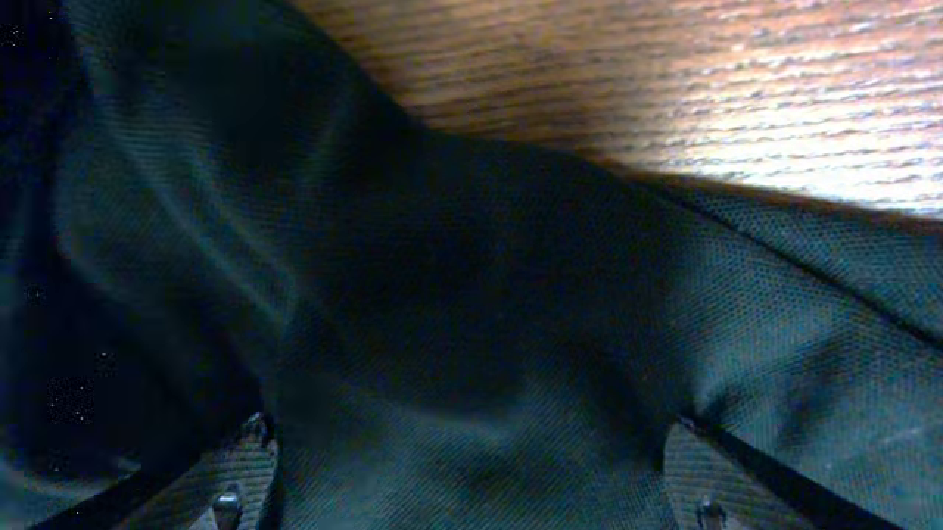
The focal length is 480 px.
(1) The black garment near (473, 306) is the target. How far do I shift sideways and vertically to align?
Solution: right 0.1 centimetres, up 2.7 centimetres
(2) Tell me how far into the scene the black garment near (473, 306) sits, measured from the camera.
Solution: 8.8 centimetres
